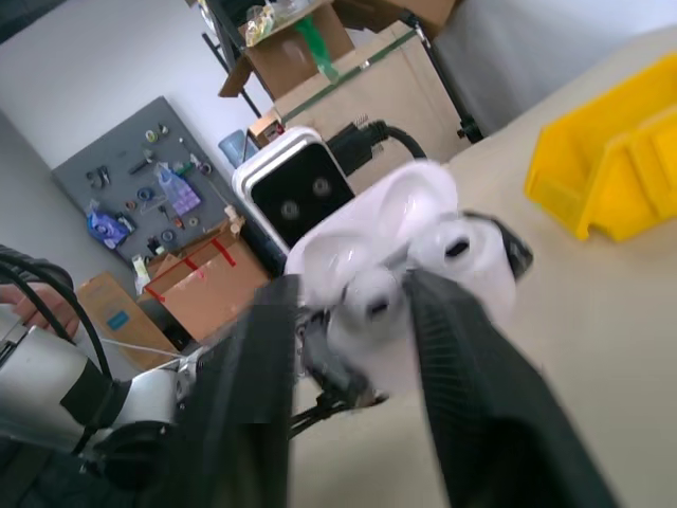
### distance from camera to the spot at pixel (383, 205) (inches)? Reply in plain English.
I'd estimate 4.7 in.

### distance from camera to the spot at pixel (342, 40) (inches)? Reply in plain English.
39.1 in or so.

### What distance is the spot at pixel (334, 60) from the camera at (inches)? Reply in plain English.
39.4 in or so.

